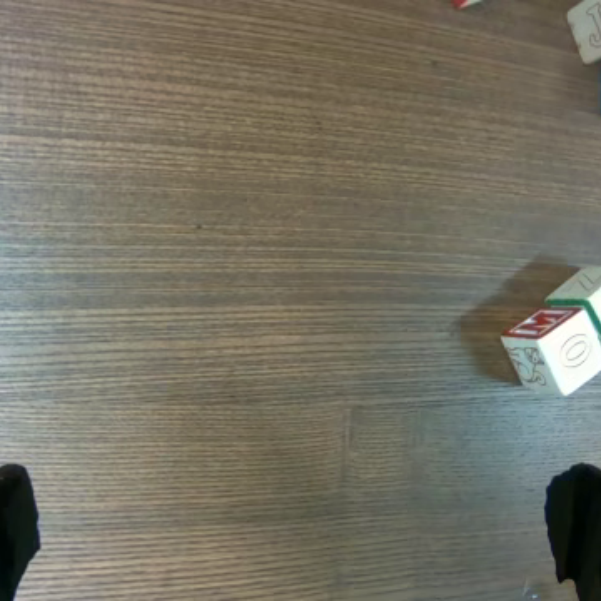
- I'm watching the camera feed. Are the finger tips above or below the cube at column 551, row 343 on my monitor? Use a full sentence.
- In the frame, the finger tips are below the cube at column 551, row 343.
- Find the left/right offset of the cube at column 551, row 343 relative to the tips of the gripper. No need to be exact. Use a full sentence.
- The arm's lateral step to align the jaws with the cube at column 551, row 343 is 113 mm right.
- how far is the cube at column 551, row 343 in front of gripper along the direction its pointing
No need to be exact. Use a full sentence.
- For the fingertips to be even with the cube at column 551, row 343, the arm must advance 139 mm.
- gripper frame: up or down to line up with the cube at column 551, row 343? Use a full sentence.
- In the end effector's frame, the vertical direction toward the cube at column 551, row 343 is down.
